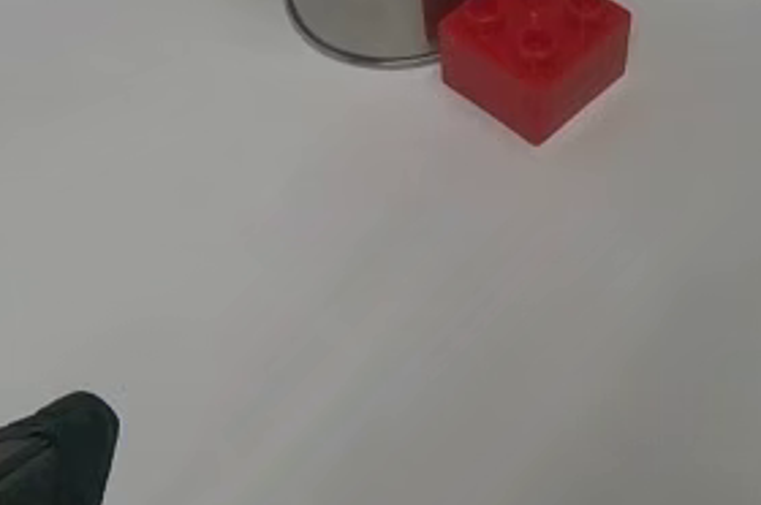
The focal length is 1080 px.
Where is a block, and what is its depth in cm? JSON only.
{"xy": [536, 42], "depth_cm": 23.9}
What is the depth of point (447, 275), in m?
0.234
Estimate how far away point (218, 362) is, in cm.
22.9
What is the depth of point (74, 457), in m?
0.092
